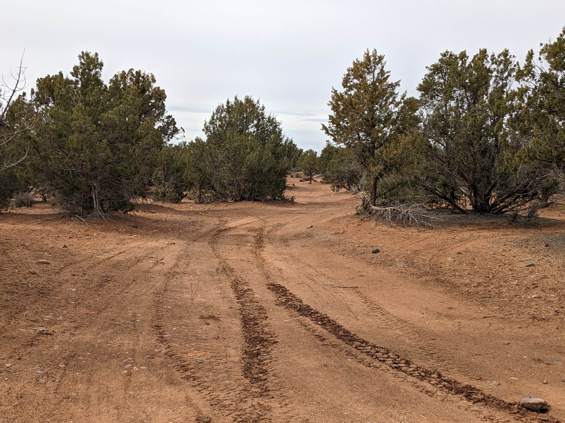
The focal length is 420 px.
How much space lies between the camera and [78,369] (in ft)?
13.7

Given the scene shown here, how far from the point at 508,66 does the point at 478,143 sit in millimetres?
2896

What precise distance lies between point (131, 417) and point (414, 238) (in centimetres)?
1053

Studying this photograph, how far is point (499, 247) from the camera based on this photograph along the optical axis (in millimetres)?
10234

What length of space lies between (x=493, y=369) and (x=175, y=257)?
7595mm

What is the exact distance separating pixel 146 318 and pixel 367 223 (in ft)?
35.3

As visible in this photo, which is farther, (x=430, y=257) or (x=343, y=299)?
(x=430, y=257)

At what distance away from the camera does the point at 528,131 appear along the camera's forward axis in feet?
35.2

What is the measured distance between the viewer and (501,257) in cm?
952

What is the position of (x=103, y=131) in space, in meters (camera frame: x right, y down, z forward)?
(-6.00, -2.67, 13.91)

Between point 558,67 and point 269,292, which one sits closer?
point 269,292

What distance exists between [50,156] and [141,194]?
3.36 m

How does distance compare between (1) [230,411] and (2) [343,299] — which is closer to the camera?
(1) [230,411]

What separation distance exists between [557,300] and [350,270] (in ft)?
13.1

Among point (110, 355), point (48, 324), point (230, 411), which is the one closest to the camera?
point (230, 411)

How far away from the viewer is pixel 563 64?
9195 mm

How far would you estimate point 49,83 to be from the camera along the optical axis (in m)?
20.6

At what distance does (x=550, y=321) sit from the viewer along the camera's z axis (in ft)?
20.2

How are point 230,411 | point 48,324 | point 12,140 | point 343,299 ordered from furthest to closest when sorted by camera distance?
point 12,140 → point 343,299 → point 48,324 → point 230,411

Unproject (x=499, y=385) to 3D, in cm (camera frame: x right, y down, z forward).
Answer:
(217, 174, 415)

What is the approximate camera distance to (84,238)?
11.6m

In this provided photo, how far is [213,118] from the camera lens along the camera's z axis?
29375 millimetres

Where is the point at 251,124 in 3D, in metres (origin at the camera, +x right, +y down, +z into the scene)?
(-2.29, -6.35, 30.31)
